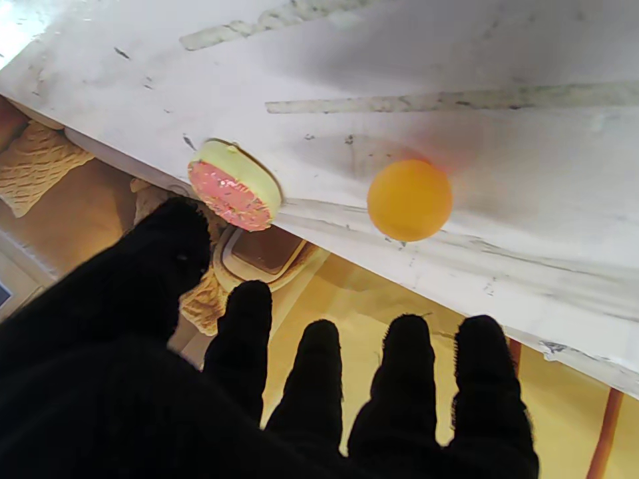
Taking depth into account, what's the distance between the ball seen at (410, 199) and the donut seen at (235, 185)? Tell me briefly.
Approximately 0.143 metres.
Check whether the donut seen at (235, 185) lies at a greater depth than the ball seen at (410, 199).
Yes.
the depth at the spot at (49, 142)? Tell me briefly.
About 0.692 metres.
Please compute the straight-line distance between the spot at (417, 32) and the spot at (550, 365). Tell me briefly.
Roughly 0.387 metres.
